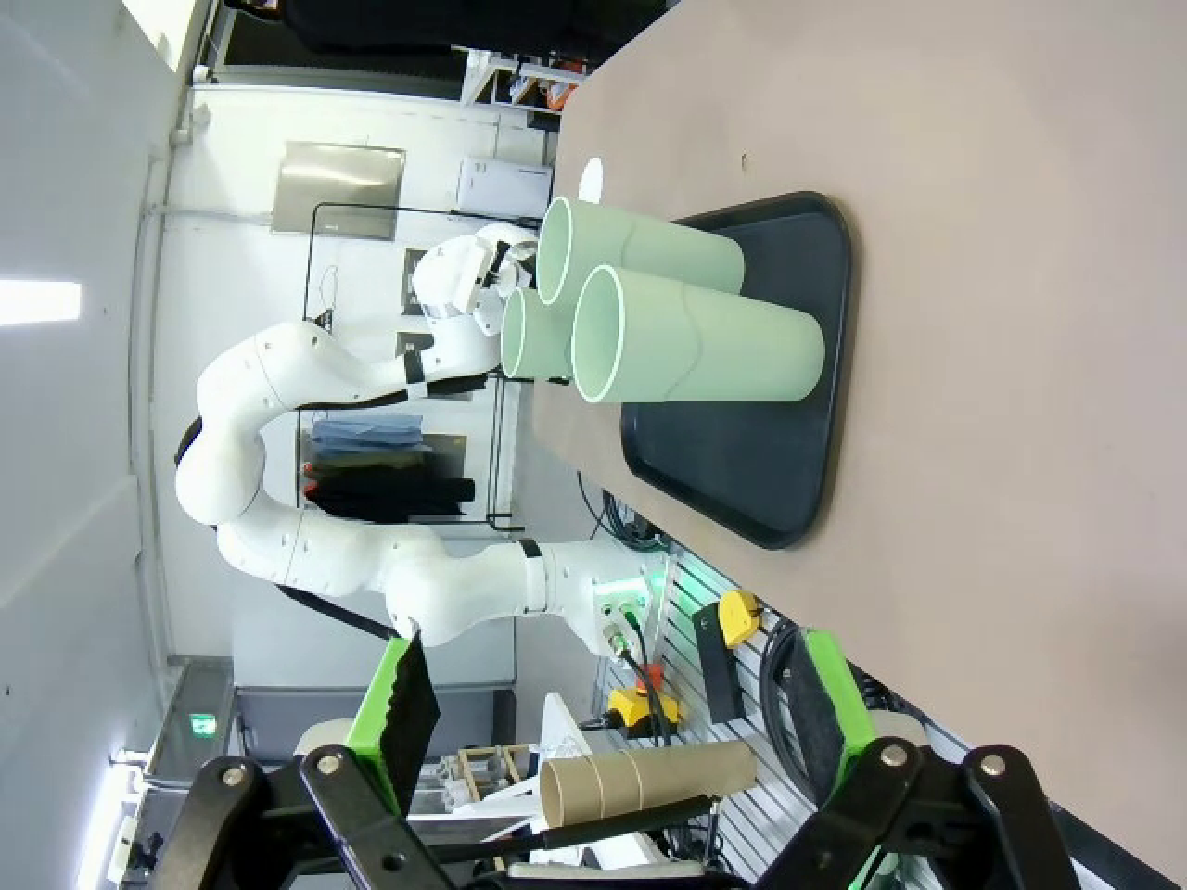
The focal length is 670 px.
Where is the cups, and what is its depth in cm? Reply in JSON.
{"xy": [696, 343], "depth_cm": 39.9}
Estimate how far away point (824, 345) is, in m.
0.44
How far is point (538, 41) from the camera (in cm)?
209.1
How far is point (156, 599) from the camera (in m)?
3.80
